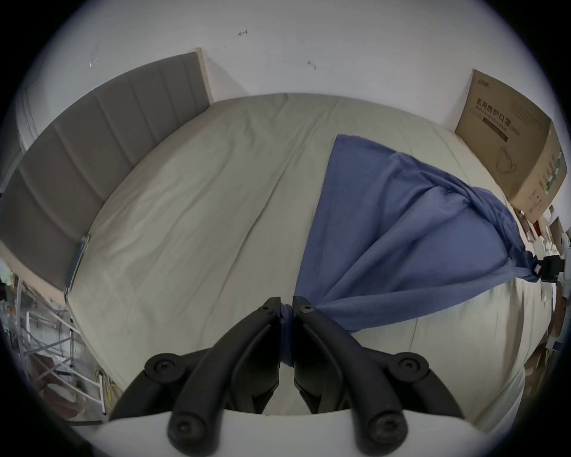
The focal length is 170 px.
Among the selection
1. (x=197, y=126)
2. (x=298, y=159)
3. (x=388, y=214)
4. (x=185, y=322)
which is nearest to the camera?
(x=185, y=322)

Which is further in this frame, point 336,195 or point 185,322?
point 336,195

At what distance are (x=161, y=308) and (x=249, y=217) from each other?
180mm

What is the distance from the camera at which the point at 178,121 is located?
563 millimetres

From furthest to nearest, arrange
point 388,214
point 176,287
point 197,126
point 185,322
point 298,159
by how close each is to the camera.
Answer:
1. point 197,126
2. point 298,159
3. point 388,214
4. point 176,287
5. point 185,322

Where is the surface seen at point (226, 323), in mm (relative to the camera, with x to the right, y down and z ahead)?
(-65, 103, 160)

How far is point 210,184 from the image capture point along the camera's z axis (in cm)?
29.2

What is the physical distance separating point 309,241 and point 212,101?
105.7 centimetres

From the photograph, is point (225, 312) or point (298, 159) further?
point (298, 159)

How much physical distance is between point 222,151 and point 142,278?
0.32 m

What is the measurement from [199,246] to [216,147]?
291 millimetres

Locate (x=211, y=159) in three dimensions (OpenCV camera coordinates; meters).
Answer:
(-0.169, -0.160, 0.343)

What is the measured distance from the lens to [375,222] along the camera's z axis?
8.52 inches

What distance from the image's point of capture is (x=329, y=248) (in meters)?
0.20

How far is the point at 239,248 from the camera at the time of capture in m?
0.21

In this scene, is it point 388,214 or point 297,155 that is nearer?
point 388,214

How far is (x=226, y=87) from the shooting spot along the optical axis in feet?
2.31

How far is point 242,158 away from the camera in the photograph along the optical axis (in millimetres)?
331

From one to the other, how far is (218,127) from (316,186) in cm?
42.5

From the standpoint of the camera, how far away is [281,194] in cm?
26.2

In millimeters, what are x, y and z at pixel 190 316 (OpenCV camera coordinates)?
(-113, 103, 164)

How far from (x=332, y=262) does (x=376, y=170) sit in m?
0.21

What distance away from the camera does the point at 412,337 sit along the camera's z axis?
131mm
